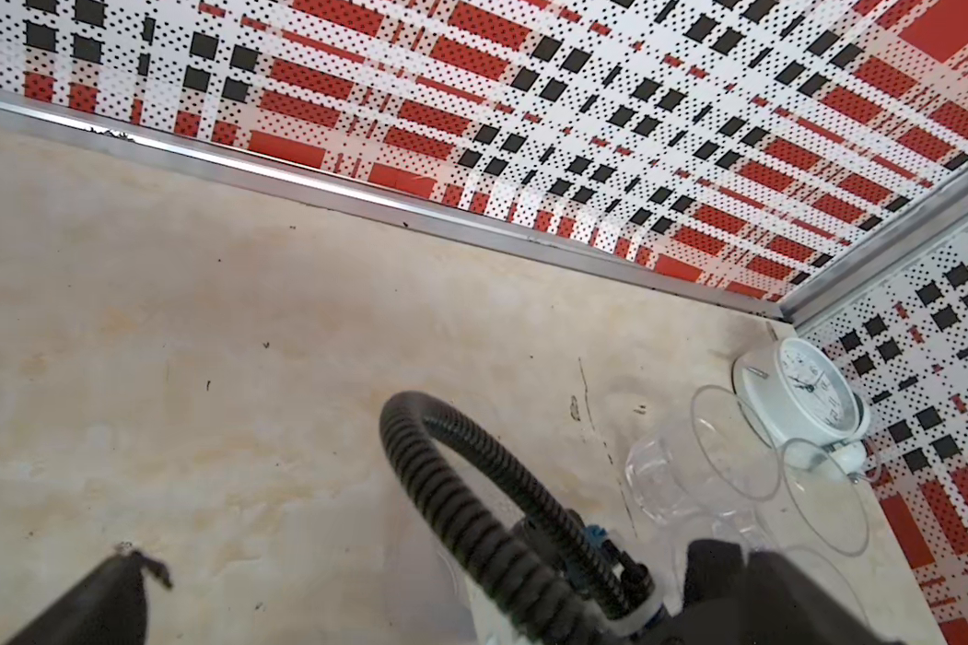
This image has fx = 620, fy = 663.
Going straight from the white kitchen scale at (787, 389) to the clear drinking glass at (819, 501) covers 10.4 cm.
